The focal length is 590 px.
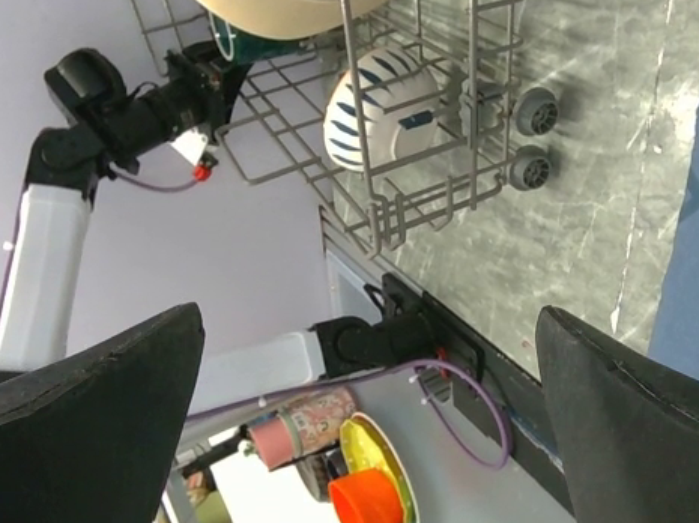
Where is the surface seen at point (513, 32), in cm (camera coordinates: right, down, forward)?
(12.6, -17.7, 44.3)

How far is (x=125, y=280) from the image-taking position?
2.701 ft

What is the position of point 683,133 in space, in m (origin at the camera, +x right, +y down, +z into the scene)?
(0.202, -0.078, 0.342)

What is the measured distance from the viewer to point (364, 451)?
97.1cm

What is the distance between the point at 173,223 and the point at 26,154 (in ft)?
0.636

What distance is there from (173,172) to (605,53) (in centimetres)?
57.7

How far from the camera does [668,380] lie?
0.092 metres

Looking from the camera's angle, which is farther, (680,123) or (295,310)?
(295,310)

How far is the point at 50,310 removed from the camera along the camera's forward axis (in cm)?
57.2

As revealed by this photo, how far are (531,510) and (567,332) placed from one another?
23.10 inches

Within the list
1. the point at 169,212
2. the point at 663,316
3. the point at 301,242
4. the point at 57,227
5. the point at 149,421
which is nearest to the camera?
the point at 149,421

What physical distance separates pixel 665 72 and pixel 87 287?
2.370 feet

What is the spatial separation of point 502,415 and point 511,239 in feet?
0.655

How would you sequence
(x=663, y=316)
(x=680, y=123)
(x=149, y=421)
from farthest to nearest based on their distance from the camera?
(x=663, y=316) → (x=680, y=123) → (x=149, y=421)

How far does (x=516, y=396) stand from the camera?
592 mm

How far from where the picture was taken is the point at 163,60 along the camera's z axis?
72.8 centimetres

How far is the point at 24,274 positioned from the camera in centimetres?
56.9

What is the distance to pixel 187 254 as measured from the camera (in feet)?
2.787

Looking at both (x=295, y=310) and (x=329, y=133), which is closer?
(x=329, y=133)

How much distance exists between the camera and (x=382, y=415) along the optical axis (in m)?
0.952

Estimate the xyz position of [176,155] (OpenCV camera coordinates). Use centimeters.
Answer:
(-22.5, -13.9, 78.4)

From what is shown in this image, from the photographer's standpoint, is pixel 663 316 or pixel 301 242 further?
pixel 301 242

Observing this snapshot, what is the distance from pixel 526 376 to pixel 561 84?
0.285 meters
